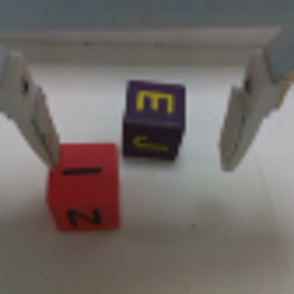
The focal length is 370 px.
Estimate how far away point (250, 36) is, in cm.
28.1
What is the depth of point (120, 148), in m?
0.228
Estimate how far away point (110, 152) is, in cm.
18.1
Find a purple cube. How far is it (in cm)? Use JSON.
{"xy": [155, 117], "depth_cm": 20.3}
